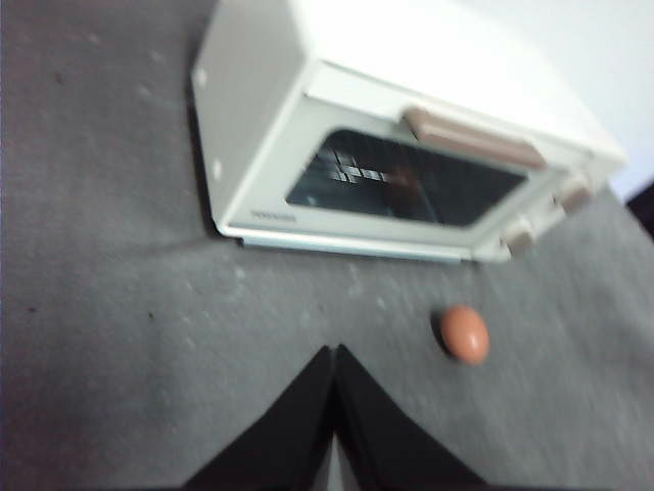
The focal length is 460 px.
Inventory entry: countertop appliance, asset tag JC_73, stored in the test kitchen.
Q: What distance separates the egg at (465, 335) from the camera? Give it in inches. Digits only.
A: 18.0
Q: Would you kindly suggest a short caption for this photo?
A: Gripper near a white toaster oven
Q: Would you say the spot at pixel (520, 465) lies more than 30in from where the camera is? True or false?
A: False.
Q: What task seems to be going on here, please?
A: Possibly reaching for the egg-shaped object
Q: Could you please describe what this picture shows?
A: A white toaster oven with a dark window sits on a dark grey surface near a small reddish-brown, egg-shaped object, with black gripper fingers at the bottom edge.
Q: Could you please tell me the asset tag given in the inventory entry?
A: The asset tag is JC_73.
